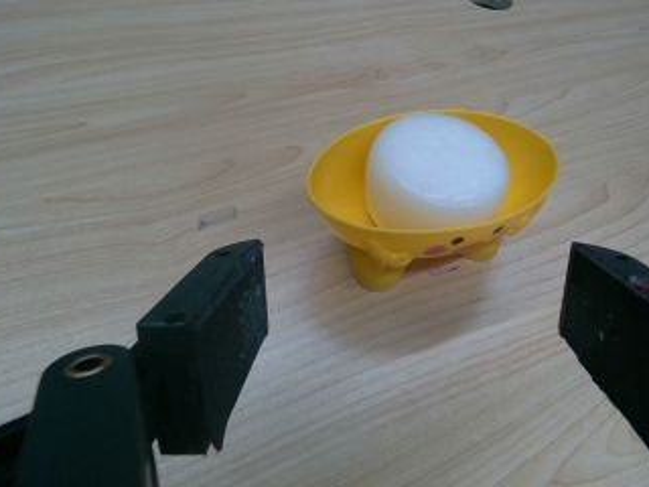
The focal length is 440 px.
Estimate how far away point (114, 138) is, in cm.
26.5
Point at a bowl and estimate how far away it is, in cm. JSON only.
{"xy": [341, 181], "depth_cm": 21.1}
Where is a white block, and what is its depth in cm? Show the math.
Location: (435, 171)
Edges: (366, 171), (508, 171)
Size in pixels = 508 - 366 = 142 px
Physical size: about 6.4 cm
Distance = focal length * physical size / size in pixels = 440 * 6.4 / 142 = 19.8 cm
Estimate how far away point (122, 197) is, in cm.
24.0
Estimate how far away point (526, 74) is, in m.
0.37
